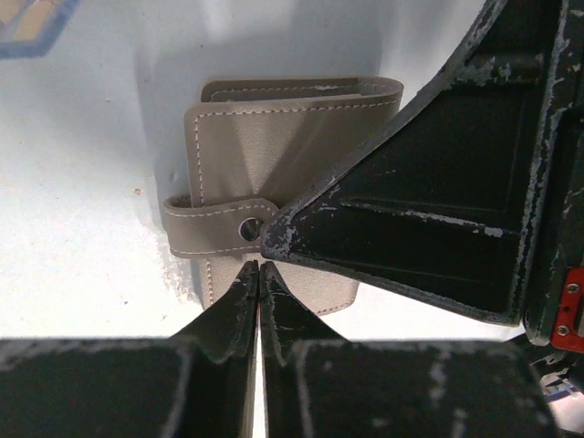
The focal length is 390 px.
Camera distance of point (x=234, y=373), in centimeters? 4.7 cm.
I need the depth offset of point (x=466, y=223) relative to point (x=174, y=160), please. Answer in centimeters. -2.8 cm.
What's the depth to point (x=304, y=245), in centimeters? 13.6 cm.
